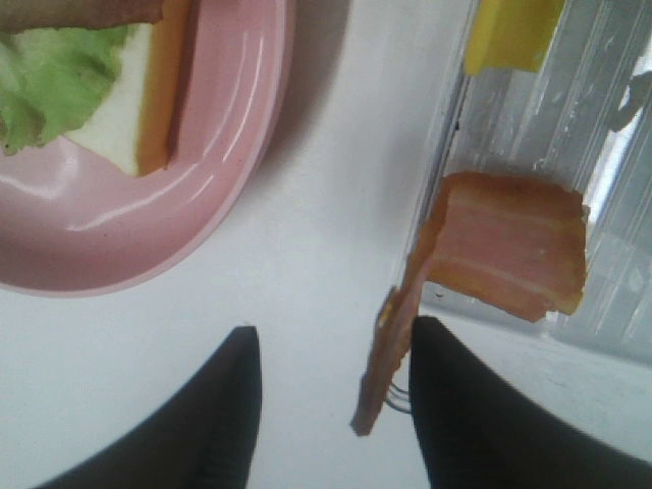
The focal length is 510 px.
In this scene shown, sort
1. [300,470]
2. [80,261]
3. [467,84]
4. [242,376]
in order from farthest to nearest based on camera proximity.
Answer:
1. [300,470]
2. [80,261]
3. [467,84]
4. [242,376]

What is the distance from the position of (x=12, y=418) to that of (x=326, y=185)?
21.6cm

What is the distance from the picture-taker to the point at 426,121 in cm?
17.0

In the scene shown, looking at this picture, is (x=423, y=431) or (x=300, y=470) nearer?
(x=423, y=431)

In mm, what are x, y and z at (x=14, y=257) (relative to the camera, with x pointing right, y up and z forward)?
(-123, -12, 204)

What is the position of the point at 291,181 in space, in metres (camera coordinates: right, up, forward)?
(-0.013, 0.016, 0.188)

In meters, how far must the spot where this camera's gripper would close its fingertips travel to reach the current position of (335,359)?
0.09

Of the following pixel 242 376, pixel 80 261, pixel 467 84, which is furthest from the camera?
pixel 80 261

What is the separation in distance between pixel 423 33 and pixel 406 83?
0.051ft

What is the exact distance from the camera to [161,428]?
0.251ft

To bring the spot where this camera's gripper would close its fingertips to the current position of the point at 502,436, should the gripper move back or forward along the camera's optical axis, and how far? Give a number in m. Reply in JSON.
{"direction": "back", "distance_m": 0.049}

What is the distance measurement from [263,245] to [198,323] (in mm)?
50

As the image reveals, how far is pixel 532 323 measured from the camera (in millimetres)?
186

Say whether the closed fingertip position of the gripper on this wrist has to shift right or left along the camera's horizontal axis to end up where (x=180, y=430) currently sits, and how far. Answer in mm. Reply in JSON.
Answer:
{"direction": "left", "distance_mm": 22}

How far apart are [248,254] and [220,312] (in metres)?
0.03

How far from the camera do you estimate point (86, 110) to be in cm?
16.7

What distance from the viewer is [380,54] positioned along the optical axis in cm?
16.6

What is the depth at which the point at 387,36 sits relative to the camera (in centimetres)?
16.4

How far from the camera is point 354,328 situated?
0.20 metres

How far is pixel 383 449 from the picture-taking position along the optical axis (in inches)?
8.67

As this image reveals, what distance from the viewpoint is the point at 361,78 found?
17.0cm

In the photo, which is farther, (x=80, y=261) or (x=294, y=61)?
(x=80, y=261)

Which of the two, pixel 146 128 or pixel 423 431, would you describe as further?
pixel 146 128

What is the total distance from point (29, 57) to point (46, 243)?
77 mm

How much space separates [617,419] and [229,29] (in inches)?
7.72

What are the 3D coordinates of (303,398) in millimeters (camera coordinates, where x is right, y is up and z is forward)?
(-10, -75, 221)

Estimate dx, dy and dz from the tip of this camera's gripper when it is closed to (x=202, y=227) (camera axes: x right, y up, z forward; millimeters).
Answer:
(-41, 31, 45)
